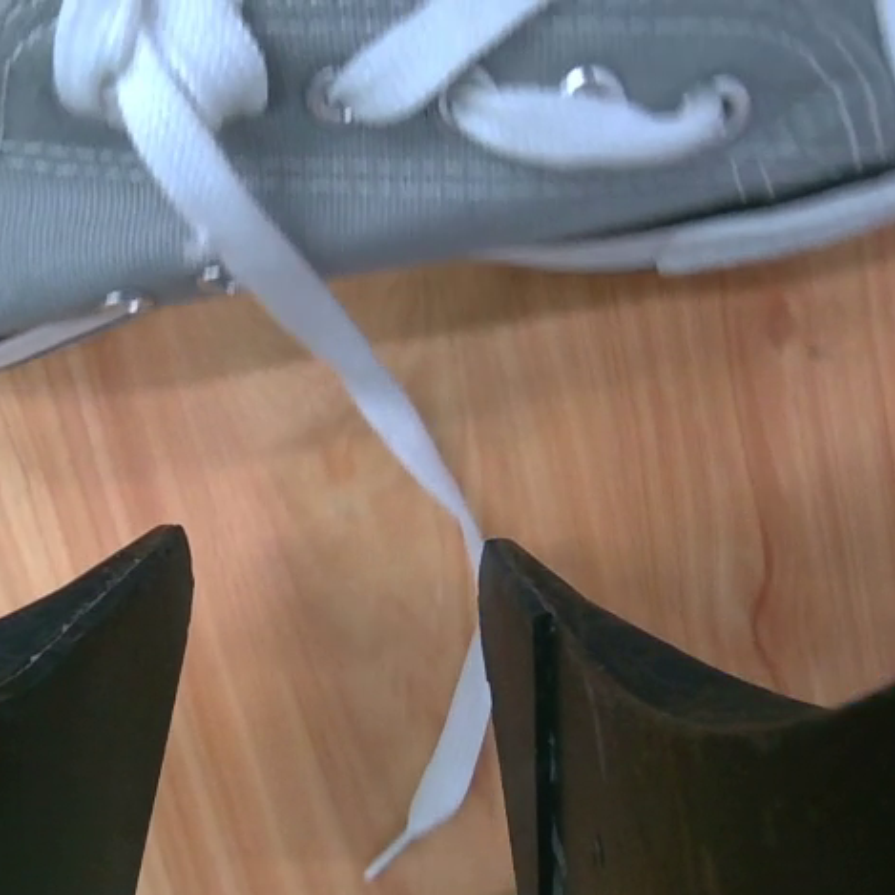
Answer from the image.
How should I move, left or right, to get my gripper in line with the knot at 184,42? left
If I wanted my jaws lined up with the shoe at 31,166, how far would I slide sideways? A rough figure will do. left 0.04 m
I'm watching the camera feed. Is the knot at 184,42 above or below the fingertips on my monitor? above
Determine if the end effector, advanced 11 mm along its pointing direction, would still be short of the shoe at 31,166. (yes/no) yes
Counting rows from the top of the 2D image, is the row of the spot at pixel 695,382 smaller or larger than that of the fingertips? smaller
